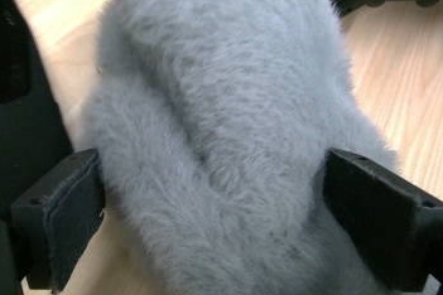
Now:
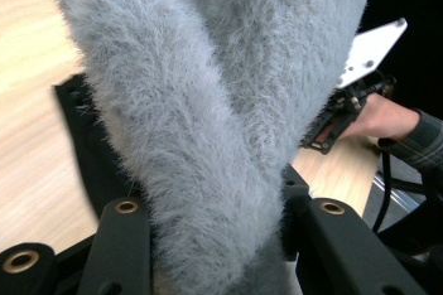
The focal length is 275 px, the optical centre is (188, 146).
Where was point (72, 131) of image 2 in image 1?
out of view
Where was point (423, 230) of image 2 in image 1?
out of view
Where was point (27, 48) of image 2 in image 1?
out of view
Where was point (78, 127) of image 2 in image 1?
out of view
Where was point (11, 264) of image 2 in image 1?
on the gripper
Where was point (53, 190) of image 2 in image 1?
out of view
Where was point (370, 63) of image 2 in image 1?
out of view
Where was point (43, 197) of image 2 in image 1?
out of view
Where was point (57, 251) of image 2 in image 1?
out of view
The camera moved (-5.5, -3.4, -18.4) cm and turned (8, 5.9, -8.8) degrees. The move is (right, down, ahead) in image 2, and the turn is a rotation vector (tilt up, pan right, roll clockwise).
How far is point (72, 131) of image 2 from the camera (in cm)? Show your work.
Same point in image 1: out of view, so can't triangulate
Depth ≈ 28.7 cm
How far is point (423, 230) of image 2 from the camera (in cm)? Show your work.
Same point in image 1: out of view, so can't triangulate
Depth ≈ 47.2 cm
